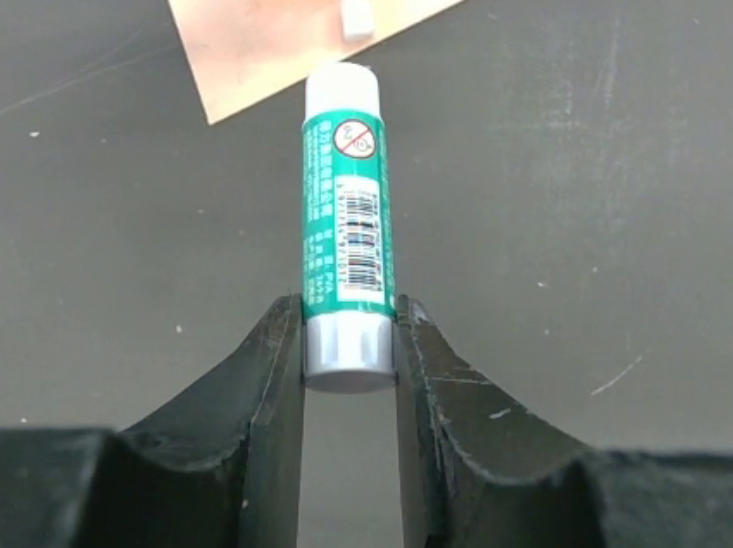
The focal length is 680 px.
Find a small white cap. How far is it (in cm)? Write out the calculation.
Location: (340, 83)
Opposite edges: (305, 91), (377, 89)
Size in the image = √((377 - 305)² + (91 - 89)²) = 72 px
True size ≈ 1.7 cm
Depth = focal length · true size / size in the image = 680 · 1.7 / 72 = 16.1 cm
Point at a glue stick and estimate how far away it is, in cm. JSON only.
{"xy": [347, 221], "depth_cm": 13.8}
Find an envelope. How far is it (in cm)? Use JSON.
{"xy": [259, 21], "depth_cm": 37.5}
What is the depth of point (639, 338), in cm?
28.9
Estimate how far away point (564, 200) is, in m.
0.310
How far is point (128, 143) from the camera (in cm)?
38.7
